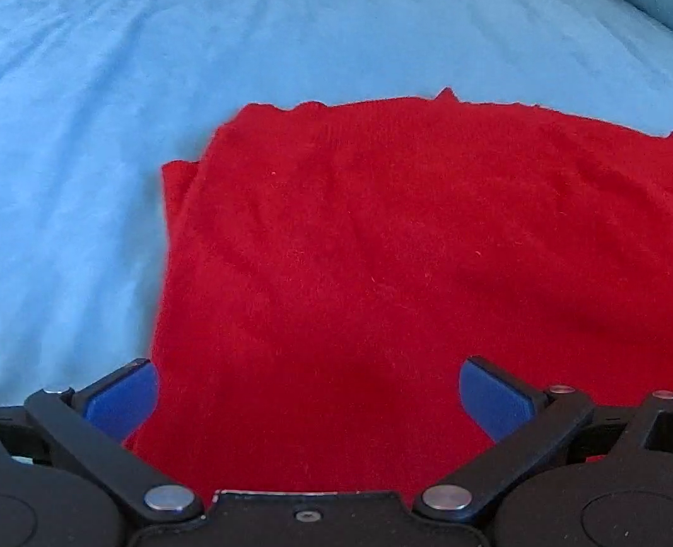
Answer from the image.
blue bed cover pixel = (31, 132)
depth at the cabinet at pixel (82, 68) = No cabinet visible
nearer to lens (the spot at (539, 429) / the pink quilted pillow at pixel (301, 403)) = Not in view
lens-to-spot at (633, 68) distance = 449 millimeters
camera-to-red knit garment at pixel (473, 258) distance = 224 millimeters
